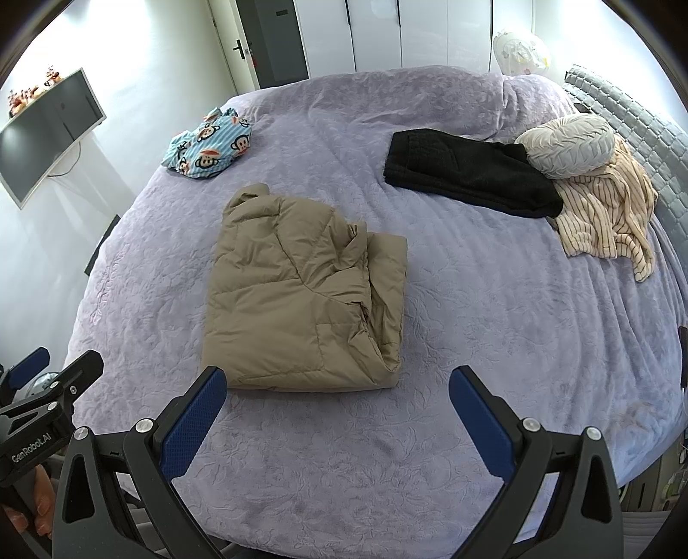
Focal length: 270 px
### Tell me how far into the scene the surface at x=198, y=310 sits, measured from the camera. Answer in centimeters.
about 40.6 centimeters

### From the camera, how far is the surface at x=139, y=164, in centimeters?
about 124.3 centimeters

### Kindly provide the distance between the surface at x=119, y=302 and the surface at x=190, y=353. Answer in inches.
about 10.3 inches

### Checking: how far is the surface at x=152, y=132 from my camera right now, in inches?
about 49.8 inches

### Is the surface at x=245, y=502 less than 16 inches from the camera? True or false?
true

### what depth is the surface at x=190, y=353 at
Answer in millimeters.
about 365 millimeters

